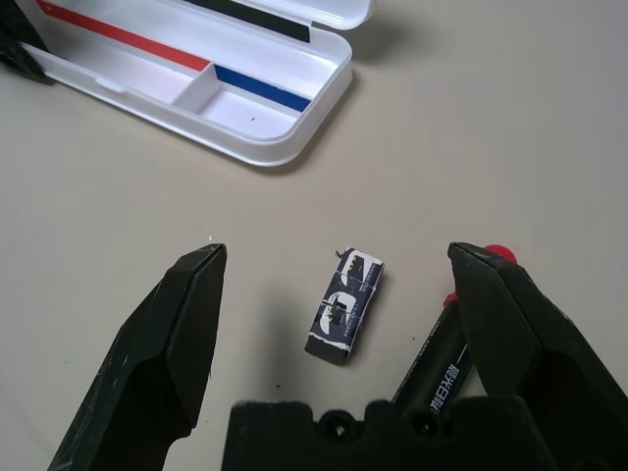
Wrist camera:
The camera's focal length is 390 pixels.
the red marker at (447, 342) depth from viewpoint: 13.8 centimetres
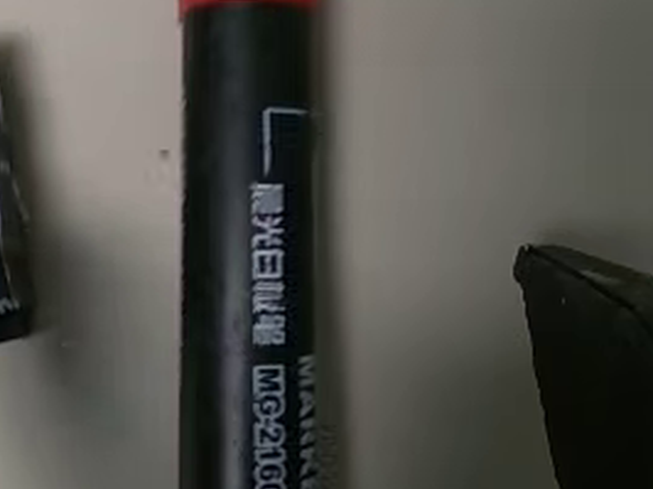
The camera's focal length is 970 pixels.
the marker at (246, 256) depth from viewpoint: 12.0 centimetres
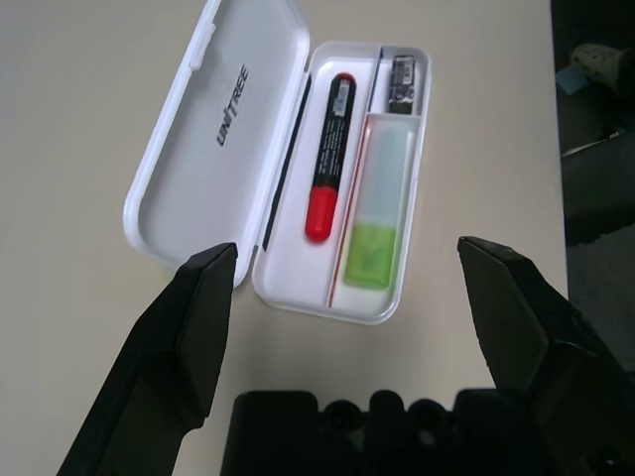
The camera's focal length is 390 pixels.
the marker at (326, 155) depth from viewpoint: 25.3 centimetres
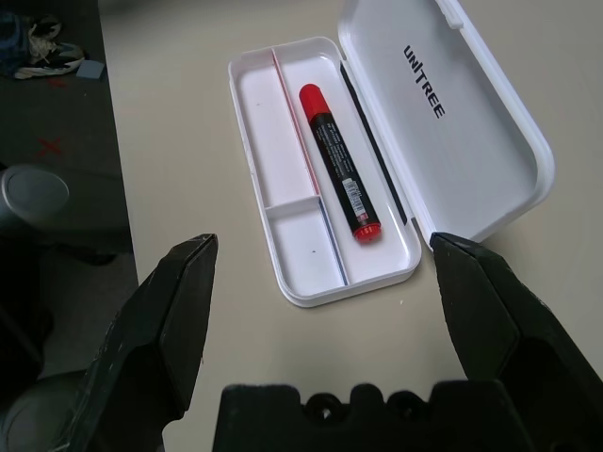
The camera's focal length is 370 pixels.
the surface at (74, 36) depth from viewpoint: 132.7 centimetres
